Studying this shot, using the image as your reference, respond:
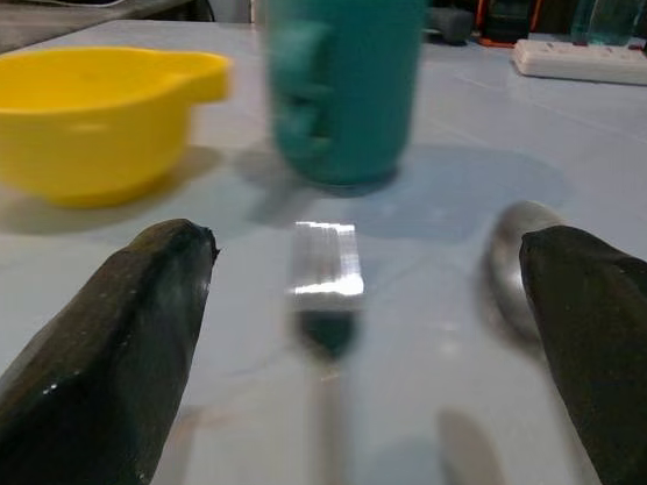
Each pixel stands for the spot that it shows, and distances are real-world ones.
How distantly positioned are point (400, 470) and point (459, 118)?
0.927 feet

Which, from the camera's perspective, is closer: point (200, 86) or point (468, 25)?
point (200, 86)

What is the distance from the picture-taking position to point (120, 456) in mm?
65

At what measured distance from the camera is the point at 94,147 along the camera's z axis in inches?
7.43

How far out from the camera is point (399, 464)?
0.390ft

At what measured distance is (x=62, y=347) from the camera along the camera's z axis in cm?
6.0

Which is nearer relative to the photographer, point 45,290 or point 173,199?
point 45,290

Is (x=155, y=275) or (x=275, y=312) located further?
(x=275, y=312)

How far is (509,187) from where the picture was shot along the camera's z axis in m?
0.250

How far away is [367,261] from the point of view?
18.9cm

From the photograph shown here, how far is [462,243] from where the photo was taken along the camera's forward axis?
0.204 m

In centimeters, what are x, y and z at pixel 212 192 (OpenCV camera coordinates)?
(-5.6, -2.5, 24.0)

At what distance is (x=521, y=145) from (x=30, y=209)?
0.280 meters

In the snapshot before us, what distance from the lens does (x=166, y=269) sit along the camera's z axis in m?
0.076

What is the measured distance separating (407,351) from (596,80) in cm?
41.2

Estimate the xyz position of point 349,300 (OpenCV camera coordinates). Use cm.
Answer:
(0.9, 2.1, 16.8)

